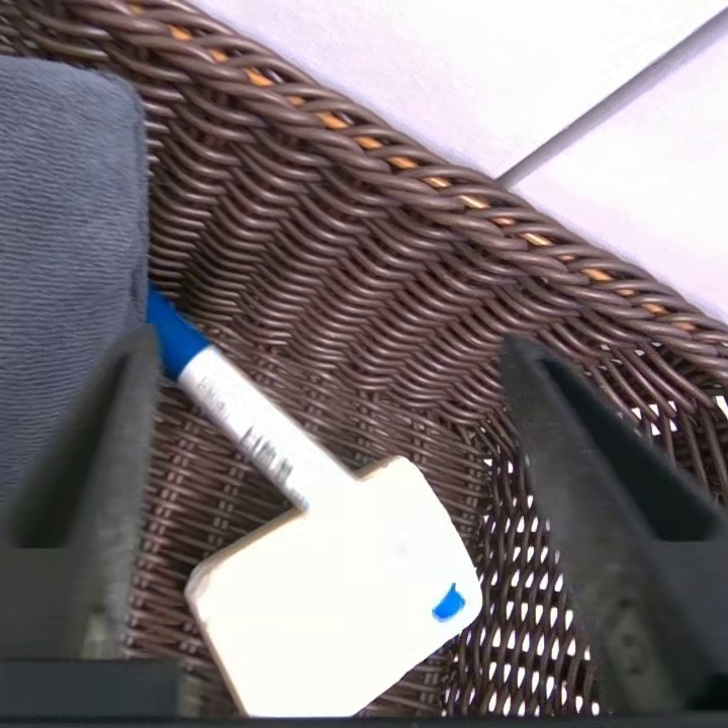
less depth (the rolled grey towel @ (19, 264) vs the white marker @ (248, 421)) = The rolled grey towel.
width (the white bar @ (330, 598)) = 9 cm.
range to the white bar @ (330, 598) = 21 cm.
